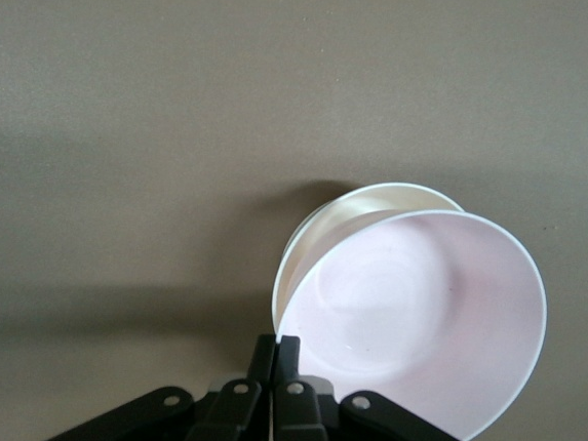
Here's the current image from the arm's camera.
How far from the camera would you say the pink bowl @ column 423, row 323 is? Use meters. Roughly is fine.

0.20 m

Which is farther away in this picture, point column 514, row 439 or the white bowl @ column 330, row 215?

point column 514, row 439

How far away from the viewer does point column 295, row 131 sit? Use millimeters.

215 mm

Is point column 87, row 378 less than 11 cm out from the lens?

no

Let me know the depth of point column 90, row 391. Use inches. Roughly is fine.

8 in

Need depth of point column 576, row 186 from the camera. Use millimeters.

257 mm

